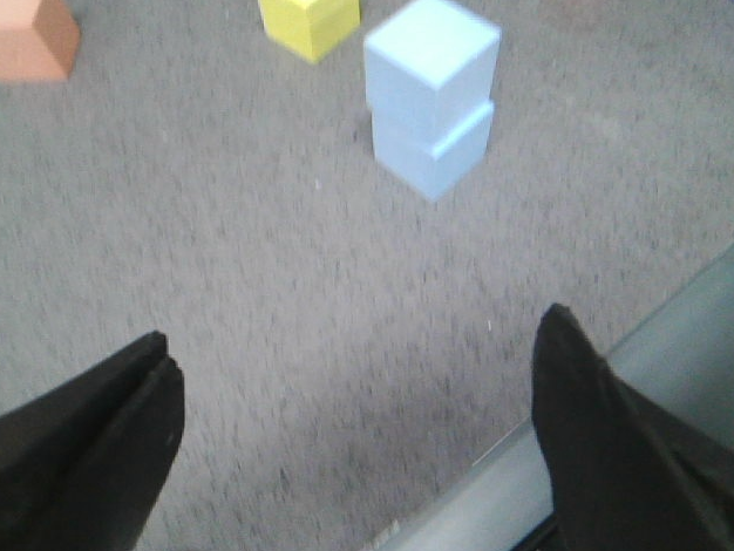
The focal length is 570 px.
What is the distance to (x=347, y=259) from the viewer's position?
405 mm

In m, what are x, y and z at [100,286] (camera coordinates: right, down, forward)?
(-0.185, 0.007, 0.404)

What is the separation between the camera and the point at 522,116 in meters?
0.455

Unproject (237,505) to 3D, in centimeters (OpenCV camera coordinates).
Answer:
(-7.4, 13.2, 33.9)

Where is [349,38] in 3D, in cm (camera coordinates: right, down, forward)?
(-1.5, -21.0, 50.1)

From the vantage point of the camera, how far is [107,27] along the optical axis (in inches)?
20.49

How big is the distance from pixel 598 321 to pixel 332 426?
0.604 feet

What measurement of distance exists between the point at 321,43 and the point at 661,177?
29.0 cm

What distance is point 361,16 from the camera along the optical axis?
1.680 ft

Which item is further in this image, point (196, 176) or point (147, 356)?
point (196, 176)

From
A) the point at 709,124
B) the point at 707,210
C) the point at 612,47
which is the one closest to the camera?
the point at 707,210

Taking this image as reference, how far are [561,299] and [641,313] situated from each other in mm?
52

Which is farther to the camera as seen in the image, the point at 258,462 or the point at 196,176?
the point at 196,176

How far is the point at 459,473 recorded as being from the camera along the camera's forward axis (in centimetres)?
34.2

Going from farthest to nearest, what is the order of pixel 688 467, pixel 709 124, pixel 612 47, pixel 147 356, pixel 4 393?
pixel 612 47, pixel 709 124, pixel 4 393, pixel 147 356, pixel 688 467

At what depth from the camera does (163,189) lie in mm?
438

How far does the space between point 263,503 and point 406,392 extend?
4.14 inches

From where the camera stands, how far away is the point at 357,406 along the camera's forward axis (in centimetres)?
36.1

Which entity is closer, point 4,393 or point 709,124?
point 4,393

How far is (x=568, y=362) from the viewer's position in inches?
3.83

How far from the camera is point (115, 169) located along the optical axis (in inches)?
17.64

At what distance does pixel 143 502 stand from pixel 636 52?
518mm

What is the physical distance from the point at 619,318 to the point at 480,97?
0.171 metres
